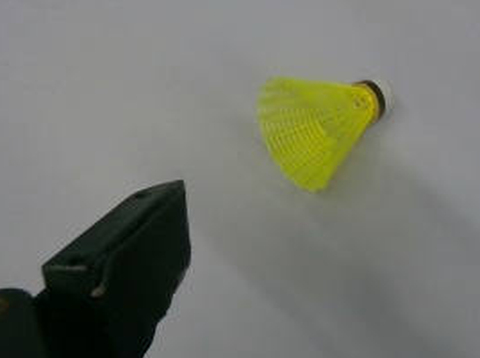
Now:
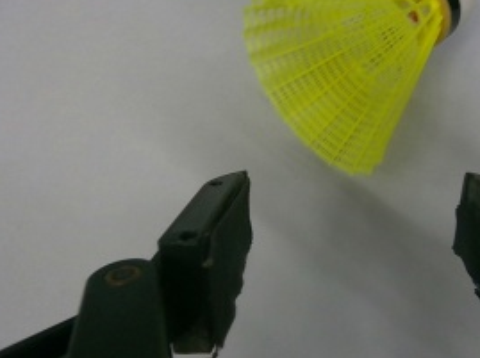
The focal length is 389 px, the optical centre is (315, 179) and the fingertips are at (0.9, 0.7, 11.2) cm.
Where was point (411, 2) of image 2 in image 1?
[356, 96]
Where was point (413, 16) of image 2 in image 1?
[357, 104]
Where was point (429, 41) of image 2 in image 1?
[364, 119]
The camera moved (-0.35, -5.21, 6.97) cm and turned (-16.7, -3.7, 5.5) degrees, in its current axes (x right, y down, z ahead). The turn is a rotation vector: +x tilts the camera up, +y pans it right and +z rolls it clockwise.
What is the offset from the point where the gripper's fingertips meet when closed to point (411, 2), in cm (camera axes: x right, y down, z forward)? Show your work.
Same point in image 1: (356, 96)
Lens distortion: small
With the camera's turn undone = (356, 96) rotated by (16.7, 3.7, -5.5) degrees = (373, -41)
Shift in y = -41 − 2 = -43 px
Pixels from centre = -41 − 179 = -220 px
Depth = (focal length × move down − pixels from centre × move ahead) ÷ shift = (389 × (-5.21) − (-220) × 6.97) ÷ (-43) = (-2026.69 − (-1533.4)) ÷ (-43) = -493.29 ÷ (-43) = 11.5 cm
Right of the camera = (x − centre x) × depth ÷ focal length = (411 − 315) × 11.5 ÷ 389 = 2.8 cm
Down from the camera = (y − centre y) × depth ÷ focal length = (2 − 179) × 11.5 ÷ 389 = -5.2 cm
Offset = (right, down, depth) − fingertips = (2.8, -5.2, 11.5) − (0.9, 0.7, 11.2) = (1.9, -5.9, 0.3) cm
Between the fingers? no
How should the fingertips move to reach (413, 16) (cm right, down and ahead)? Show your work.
Same point in image 1: (357, 104)
Lens distortion: small
With the camera's turn undone = (357, 104) rotated by (16.7, 3.7, -5.5) degrees = (375, -31)
Shift in y = -31 − 16 = -47 px
Pixels from centre = -31 − 179 = -210 px
Depth = (focal length × move down − pixels from centre × move ahead) ÷ shift = (389 × (-5.21) − (-210) × 6.97) ÷ (-47) = (-2026.69 − (-1463.7)) ÷ (-47) = -562.99 ÷ (-47) = 12.0 cm
Right of the camera = (x − centre x) × depth ÷ focal length = (413 − 315) × 12.0 ÷ 389 = 3.0 cm
Down from the camera = (y − centre y) × depth ÷ focal length = (16 − 179) × 12.0 ÷ 389 = -5.0 cm
Offset = (right, down, depth) − fingertips = (3.0, -5.0, 12.0) − (0.9, 0.7, 11.2) = (2.1, -5.7, 0.8) cm
Between the fingers? no
